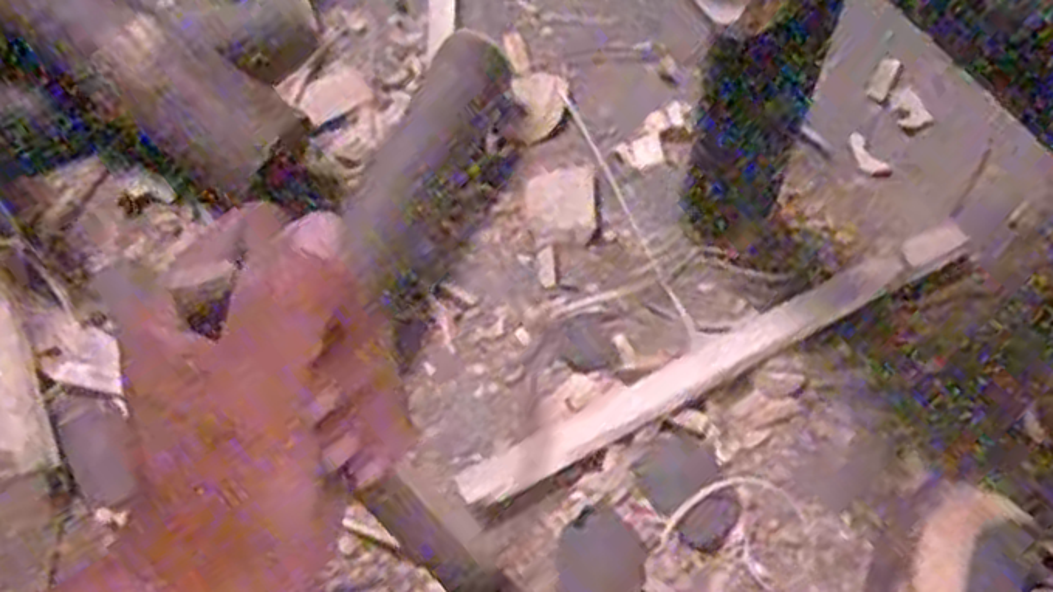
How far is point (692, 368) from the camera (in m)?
0.668
